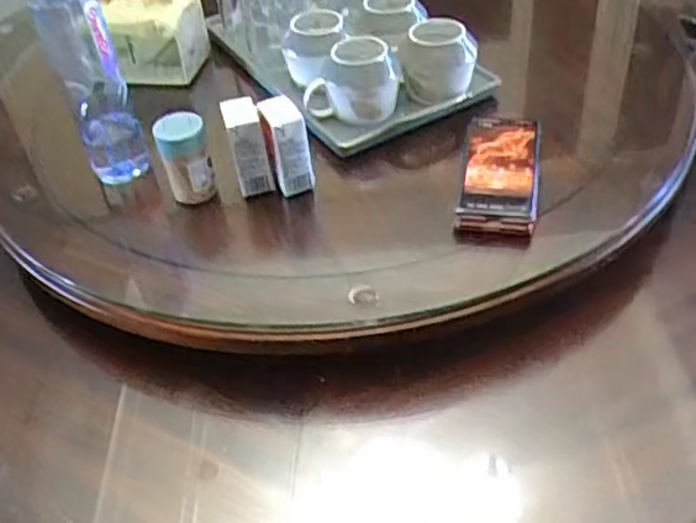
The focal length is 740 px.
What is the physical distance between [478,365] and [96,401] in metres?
0.364

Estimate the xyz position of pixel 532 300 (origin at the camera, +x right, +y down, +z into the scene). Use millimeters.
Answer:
(169, 36, 681)

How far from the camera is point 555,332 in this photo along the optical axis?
2.394ft

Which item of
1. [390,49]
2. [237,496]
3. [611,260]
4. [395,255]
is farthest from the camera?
[395,255]

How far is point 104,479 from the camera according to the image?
63.2cm

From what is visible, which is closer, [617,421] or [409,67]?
[617,421]

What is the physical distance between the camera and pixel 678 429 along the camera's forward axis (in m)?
0.659

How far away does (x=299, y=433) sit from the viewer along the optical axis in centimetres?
66.3

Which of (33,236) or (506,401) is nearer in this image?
(506,401)

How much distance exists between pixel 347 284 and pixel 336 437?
0.136m

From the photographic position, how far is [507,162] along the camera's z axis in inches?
29.25

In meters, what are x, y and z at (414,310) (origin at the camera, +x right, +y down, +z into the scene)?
(0.058, 0.043, 0.653)

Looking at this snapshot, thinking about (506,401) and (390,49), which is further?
(390,49)

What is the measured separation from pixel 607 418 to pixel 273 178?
394 mm

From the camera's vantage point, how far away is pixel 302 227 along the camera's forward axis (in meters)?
0.795

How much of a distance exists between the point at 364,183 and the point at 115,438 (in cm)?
38.9

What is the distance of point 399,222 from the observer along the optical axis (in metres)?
0.896

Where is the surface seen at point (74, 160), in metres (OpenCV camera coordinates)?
(-0.298, -0.110, 0.809)

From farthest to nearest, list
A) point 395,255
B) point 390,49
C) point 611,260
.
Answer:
point 395,255 → point 390,49 → point 611,260

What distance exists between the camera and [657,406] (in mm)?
676

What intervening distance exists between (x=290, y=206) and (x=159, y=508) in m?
0.326

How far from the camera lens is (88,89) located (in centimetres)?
76.2

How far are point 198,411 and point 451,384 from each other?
0.768ft
